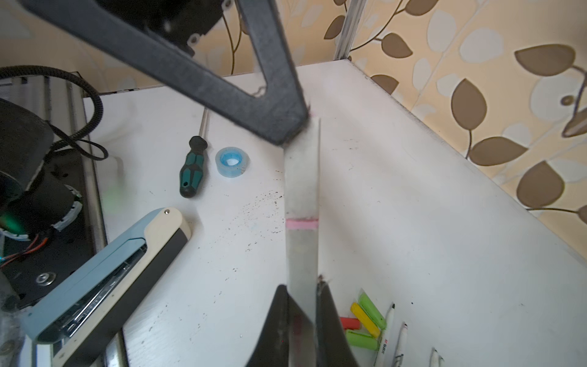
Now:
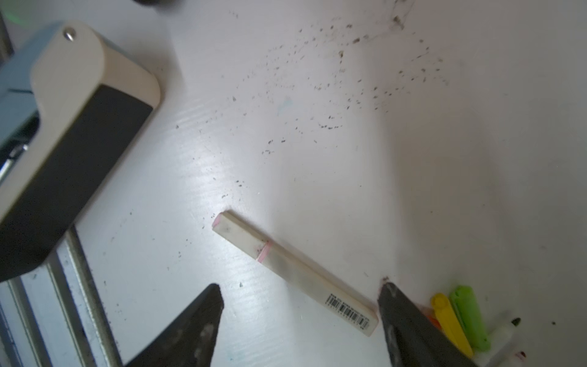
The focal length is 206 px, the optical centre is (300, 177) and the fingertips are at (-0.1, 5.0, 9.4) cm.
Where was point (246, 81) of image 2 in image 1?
[234, 220]
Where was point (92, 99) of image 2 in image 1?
[173, 235]
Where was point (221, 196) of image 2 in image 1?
[225, 279]
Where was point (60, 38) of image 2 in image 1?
[162, 214]
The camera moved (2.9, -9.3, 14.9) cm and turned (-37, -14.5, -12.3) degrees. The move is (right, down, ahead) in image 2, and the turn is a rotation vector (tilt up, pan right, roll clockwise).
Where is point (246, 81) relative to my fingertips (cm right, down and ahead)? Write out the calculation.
Same point in image 1: (234, 220)
Lens distortion: small
Without the rotation = (234, 220) rotated by (37, 14.5, 12.3) degrees = (293, 71)
Shift in x = 293 - 246 = 47 px
Pixels from centre = 293 - 300 = -7 px
Depth = (focal length * move right - pixels from centre * move ahead) / shift = (206 * 2.9 - (-7) * 14.9) / 47 = (597.4 - (-104.3)) / 47 = 701.7 / 47 = 14.9 cm
Right of the camera ~ -4.0 cm
Down from the camera ~ -6.5 cm
From the fingertips = (right, down, depth) - fingertips = (-4.0, -6.5, 14.9) - (-0.1, 5.0, 9.4) = (-3.9, -11.5, 5.5) cm
Between the fingers? no
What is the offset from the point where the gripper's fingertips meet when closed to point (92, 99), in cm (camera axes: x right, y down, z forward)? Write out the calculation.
Same point in image 1: (173, 235)
Lens distortion: small
Without the rotation = (173, 235) rotated by (37, 14.5, 12.3) degrees = (237, 76)
Shift in x = 237 - 92 = 145 px
Pixels from centre = 237 - 300 = -63 px
Depth = (focal length * move right - pixels from centre * move ahead) / shift = (206 * 2.9 - (-63) * 14.9) / 145 = (597.4 - (-938.7)) / 145 = 1536.1 / 145 = 10.6 cm
Right of the camera ~ -10.8 cm
Down from the camera ~ -3.8 cm
From the fingertips = (right, down, depth) - fingertips = (-10.8, -3.8, 10.6) - (-0.1, 5.0, 9.4) = (-10.7, -8.8, 1.2) cm
Between the fingers? no
